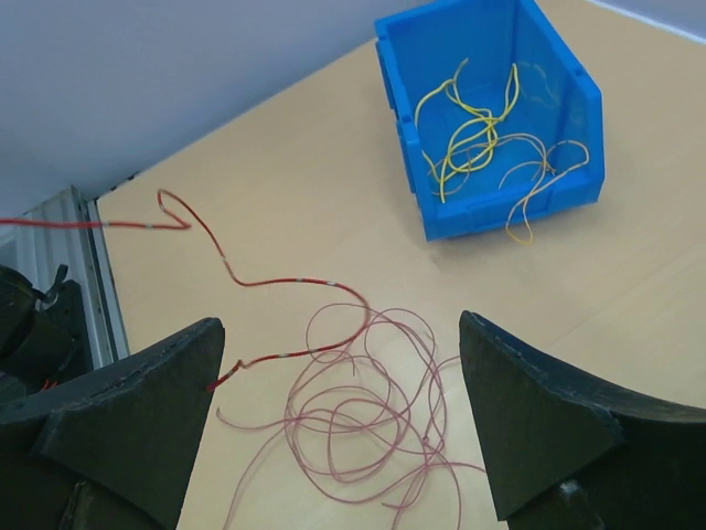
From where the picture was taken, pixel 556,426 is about 7.8 centimetres away.
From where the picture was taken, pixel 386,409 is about 35.0 centimetres away.
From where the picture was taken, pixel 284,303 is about 43.1 centimetres away.
